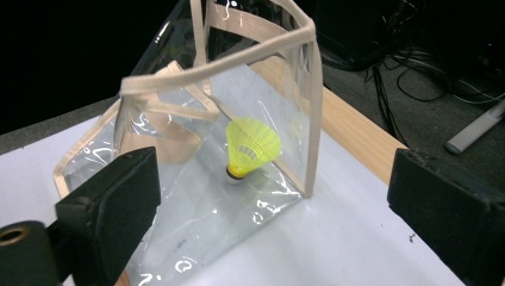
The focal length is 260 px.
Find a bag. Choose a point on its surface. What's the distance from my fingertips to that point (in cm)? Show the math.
Where the fingertips would meet: at (272, 157), depth ~ 11.2 cm
Bag: at (212, 64), depth ~ 15.9 cm
Ahead = object depth - fingertip depth = 15.9 - 11.2 = 4.7 cm
Right of the fingertips ~ -3.3 cm
Down from the fingertips ~ -5.4 cm
Straight-line distance = sqrt(ahead**2 + right**2 + down**2) = sqrt(4.7**2 + (-3.3)**2 + (-5.4)**2) = 7.9 cm
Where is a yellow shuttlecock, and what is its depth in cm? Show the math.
Pixel: (255, 147)
Opposite edges: (228, 148), (280, 148)
Span in pixels = 280 - 228 = 52 px
Actual span ~ 6.2 cm
Distance = focal length * actual span / span in pixels = 260 * 6.2 / 52 = 31.0 cm
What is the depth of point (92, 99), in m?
1.10
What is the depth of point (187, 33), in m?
0.30
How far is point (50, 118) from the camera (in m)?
1.04
